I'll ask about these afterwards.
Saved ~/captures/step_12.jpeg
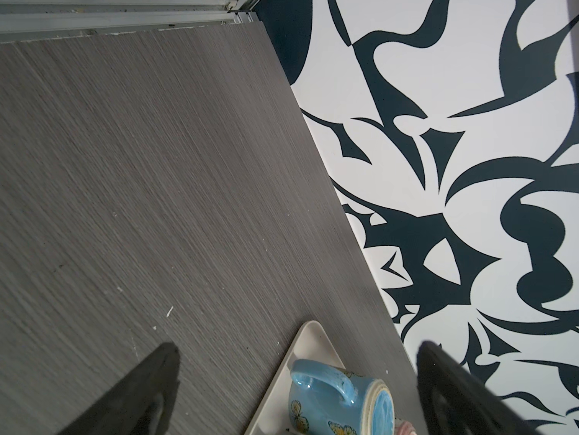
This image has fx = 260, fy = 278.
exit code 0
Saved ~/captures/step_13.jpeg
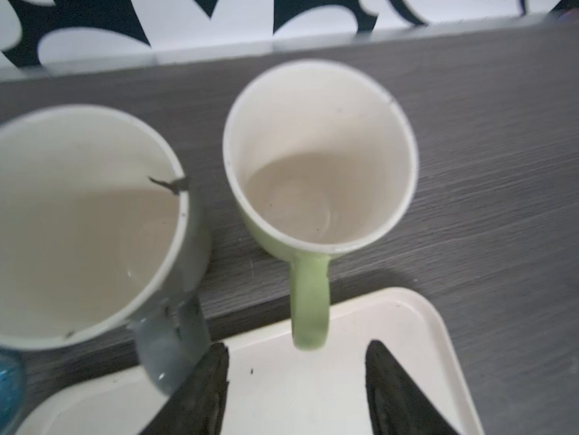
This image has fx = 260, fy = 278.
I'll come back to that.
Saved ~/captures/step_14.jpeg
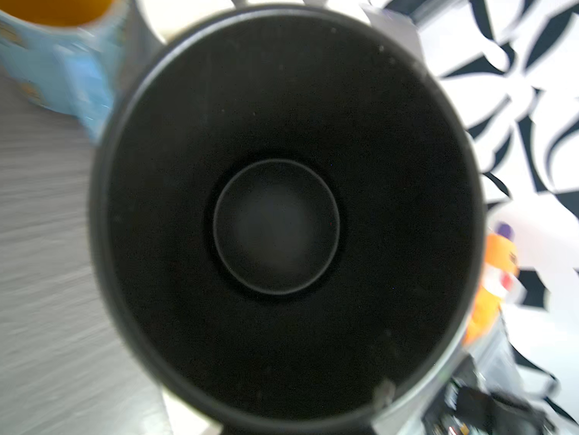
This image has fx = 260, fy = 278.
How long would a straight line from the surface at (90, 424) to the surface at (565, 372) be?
0.941 m

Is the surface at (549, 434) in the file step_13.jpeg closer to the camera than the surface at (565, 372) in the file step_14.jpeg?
yes

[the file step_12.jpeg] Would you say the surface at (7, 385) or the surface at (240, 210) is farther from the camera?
the surface at (240, 210)

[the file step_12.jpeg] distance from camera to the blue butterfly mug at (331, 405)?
0.309 m

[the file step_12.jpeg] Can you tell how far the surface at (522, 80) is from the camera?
0.340 m

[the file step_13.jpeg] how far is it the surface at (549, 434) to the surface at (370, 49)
0.341 m

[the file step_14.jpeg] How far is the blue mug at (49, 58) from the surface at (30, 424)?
0.251 m

